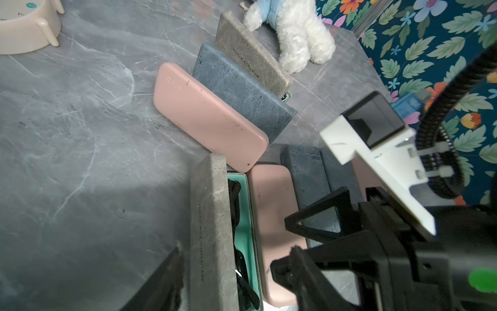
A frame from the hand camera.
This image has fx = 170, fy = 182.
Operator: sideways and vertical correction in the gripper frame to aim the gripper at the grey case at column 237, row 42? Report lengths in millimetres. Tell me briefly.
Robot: Move 6mm left and 116mm up.
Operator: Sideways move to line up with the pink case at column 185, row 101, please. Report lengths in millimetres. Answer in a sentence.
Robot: Measured left/right from the fingertips, the pink case at column 185, row 101 sits 71mm left.
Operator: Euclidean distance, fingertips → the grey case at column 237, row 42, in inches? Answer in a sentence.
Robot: From the end effector fingertips to the grey case at column 237, row 42 it is 11.9in.
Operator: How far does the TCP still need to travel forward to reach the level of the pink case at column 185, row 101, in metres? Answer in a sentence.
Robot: The approach depth from the fingertips to the pink case at column 185, row 101 is about 0.167m.
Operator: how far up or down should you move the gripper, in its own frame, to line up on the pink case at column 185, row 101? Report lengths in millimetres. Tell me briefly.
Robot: Go 45mm up.
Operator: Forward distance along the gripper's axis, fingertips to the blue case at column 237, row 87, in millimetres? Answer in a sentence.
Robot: To be level with the blue case at column 237, row 87, the gripper must still advance 206mm.
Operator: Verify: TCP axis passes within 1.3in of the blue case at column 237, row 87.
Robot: no
